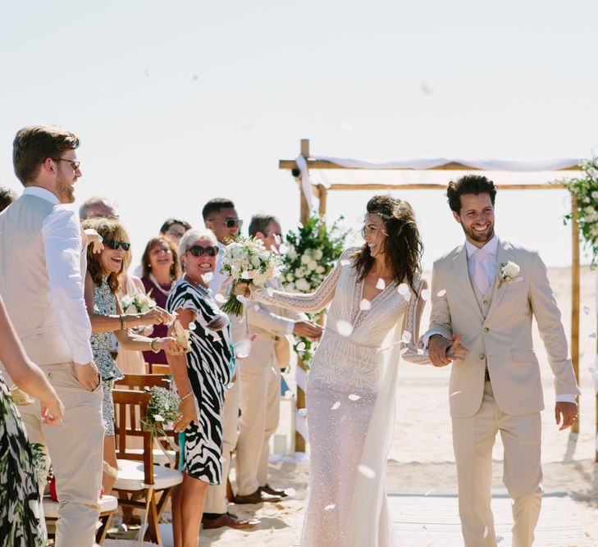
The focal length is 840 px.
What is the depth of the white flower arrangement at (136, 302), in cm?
634.0
